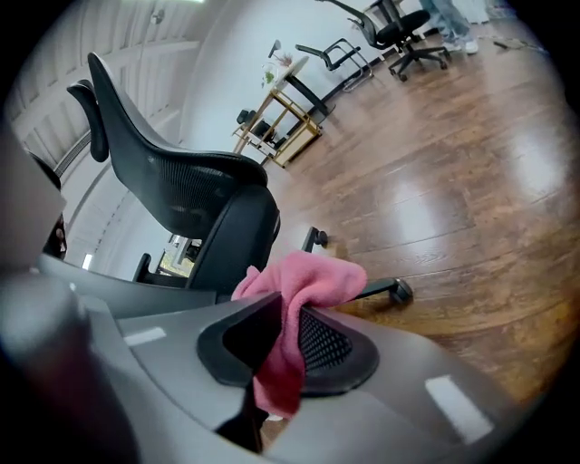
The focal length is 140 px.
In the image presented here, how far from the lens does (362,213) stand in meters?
0.537

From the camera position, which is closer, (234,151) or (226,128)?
(234,151)

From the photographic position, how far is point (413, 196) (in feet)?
1.249

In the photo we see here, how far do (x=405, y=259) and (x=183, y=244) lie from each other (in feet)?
7.574

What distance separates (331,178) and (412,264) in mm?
660

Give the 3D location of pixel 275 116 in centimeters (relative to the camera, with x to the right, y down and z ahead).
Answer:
(-33.2, -231.4, 238.6)

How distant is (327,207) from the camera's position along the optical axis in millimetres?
733

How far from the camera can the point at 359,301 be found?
0.389 meters

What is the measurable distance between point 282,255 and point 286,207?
440 mm

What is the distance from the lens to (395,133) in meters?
0.529

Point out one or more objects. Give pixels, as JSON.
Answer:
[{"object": "pink cloth", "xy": [304, 291]}]

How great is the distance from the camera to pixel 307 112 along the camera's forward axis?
221.3 centimetres

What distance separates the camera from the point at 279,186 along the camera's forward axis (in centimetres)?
155.8

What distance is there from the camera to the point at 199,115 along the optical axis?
234.9 centimetres

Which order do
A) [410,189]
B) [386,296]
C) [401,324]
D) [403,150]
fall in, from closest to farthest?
[401,324] → [386,296] → [410,189] → [403,150]

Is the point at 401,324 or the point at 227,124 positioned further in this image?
the point at 227,124

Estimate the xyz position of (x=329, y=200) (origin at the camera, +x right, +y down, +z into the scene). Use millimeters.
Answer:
(216, -148, 742)

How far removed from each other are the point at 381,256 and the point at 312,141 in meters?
1.490
